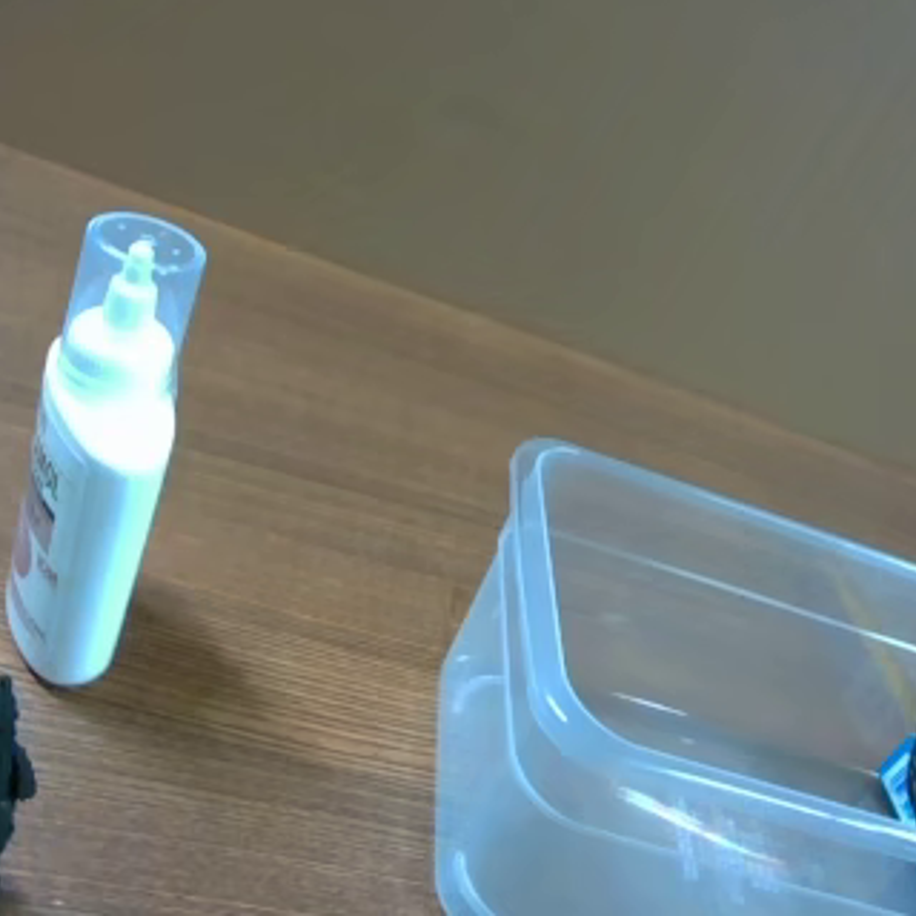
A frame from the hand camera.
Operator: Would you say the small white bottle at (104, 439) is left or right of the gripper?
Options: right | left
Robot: left
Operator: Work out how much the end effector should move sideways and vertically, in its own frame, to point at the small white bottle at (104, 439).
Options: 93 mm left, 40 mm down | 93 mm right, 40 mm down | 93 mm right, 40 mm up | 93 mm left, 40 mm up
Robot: 93 mm left, 40 mm down
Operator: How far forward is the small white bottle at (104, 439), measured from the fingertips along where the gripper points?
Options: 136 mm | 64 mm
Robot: 136 mm
